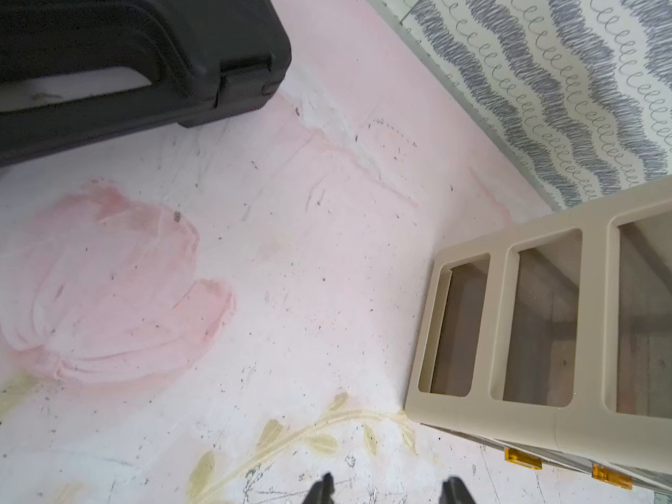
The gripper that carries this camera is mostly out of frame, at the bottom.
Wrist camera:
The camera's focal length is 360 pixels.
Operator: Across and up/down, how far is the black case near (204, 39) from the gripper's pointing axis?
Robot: 3.8 in to the left / 4.6 in up.
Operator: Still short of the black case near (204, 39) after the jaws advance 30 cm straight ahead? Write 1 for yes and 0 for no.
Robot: 0
